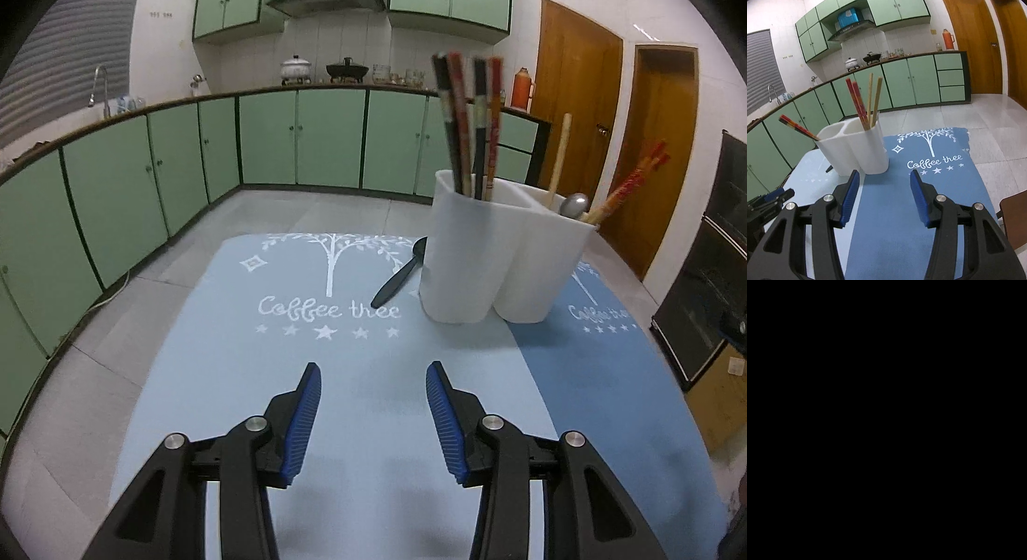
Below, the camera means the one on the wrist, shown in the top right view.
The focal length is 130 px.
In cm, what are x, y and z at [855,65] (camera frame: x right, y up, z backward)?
(-53.6, 126.9, -194.8)

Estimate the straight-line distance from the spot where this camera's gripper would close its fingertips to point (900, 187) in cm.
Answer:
14.8

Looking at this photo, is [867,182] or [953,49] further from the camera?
[953,49]

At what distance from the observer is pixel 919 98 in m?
1.81

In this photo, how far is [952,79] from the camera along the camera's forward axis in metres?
1.50

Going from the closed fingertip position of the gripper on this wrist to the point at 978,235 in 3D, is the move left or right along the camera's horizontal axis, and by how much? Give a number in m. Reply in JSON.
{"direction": "right", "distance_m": 0.048}

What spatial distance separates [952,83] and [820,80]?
8.218 ft

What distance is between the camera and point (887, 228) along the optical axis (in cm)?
19.1

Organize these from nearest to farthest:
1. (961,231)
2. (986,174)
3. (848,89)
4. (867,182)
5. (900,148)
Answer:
(961,231)
(867,182)
(900,148)
(986,174)
(848,89)

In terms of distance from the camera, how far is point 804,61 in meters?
1.88

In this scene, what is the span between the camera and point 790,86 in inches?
66.37

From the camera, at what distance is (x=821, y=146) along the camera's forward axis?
267 mm

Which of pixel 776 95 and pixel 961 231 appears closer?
pixel 961 231

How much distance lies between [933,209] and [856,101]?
0.17m

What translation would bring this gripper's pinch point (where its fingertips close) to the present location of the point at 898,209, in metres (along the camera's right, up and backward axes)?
(0.022, -0.090, -0.089)

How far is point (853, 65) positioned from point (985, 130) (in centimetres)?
214.3

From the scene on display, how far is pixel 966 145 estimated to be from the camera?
0.34 metres

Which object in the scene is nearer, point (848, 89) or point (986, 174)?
point (986, 174)

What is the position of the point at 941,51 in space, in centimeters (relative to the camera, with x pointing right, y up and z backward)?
(72.5, 118.6, -136.2)

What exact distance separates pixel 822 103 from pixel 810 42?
4.412ft

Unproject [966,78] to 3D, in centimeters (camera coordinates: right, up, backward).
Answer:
(108.2, 83.9, -142.2)

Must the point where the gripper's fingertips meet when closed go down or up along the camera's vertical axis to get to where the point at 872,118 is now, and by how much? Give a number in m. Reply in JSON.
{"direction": "up", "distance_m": 0.076}

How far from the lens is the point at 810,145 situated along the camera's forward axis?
1.55m

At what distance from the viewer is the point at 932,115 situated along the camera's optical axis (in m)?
1.61

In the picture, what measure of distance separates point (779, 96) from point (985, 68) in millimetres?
3527

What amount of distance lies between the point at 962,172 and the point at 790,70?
2.67 metres

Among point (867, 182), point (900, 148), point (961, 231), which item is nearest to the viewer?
point (961, 231)
